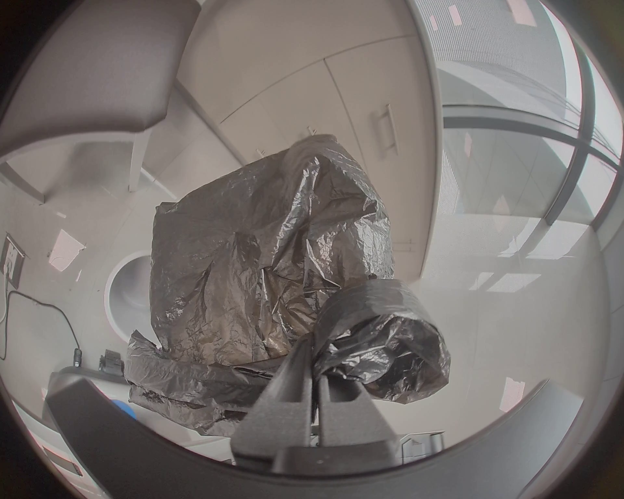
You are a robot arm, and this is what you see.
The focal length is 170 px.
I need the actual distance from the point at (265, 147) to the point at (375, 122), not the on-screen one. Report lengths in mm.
About 386 mm apart.

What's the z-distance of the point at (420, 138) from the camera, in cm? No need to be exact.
It's about 35 cm away.

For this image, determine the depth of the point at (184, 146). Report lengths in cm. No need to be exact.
The camera is 48 cm from the point at (184, 146).

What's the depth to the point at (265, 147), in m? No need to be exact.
The point at (265, 147) sits about 0.54 m away.

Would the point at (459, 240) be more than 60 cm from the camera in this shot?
Yes.

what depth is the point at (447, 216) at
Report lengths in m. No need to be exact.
Approximately 1.13 m.

